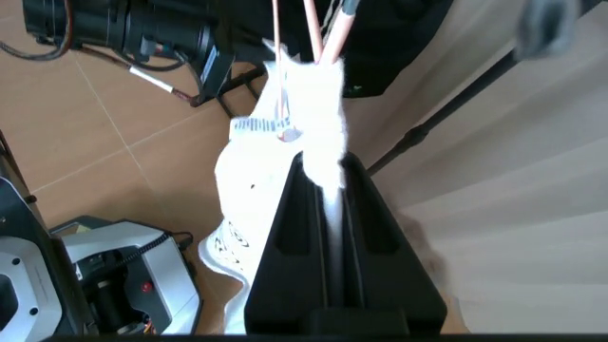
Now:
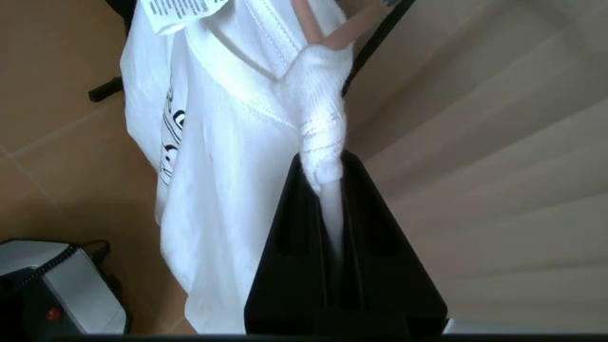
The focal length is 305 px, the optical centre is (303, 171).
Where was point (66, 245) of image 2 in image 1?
[162, 232]
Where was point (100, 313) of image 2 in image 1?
[180, 293]
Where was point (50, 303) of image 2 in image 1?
[145, 278]
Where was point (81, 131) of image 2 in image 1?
[180, 132]
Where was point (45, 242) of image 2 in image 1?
[147, 227]
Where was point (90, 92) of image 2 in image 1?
[191, 99]
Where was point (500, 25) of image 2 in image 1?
[605, 87]
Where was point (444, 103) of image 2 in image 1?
[528, 152]
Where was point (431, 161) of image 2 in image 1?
[506, 206]
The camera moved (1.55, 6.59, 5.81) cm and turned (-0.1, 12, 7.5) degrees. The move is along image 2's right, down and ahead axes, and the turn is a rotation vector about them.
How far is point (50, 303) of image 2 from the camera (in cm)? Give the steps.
In image 1: (145, 278)
Lens distortion: too large to triangulate
Depth by eye ≈ 72.9 cm
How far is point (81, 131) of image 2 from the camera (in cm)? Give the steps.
In image 1: (180, 132)
Lens distortion: small
Corrected for the turn = (180, 132) rotated by (0.1, -12, -7.5) degrees = (93, 150)
Disparity in y = 150 - 131 = 19 px
Pixels from centre = 150 - 171 = -21 px
Depth = (focal length · move down - pixels from centre · move ahead) / disparity = (305 · 6.59 - (-21) · 5.81) / 19 = (2009.95 - (-122.01)) / 19 = 2131.96 / 19 = 112.2 cm
